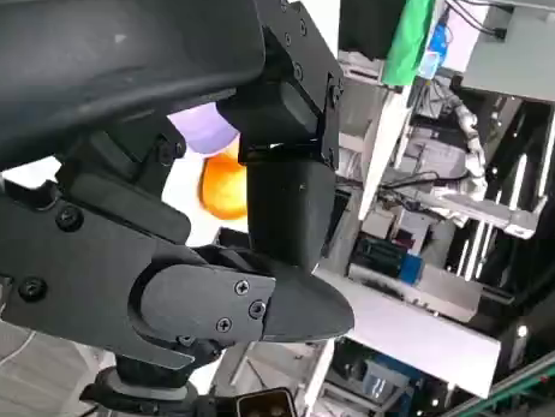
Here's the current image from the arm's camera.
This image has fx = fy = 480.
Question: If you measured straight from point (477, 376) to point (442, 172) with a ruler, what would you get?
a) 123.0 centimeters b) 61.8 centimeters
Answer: a)

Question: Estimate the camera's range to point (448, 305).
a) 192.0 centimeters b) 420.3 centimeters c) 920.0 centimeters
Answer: b)

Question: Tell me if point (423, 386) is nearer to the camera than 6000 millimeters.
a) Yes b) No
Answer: a)

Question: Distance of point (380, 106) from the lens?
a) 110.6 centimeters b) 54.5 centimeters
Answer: a)

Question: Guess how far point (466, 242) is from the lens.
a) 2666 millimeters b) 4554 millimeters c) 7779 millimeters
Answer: b)

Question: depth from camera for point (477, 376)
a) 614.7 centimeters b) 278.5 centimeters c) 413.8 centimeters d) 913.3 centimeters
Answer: b)

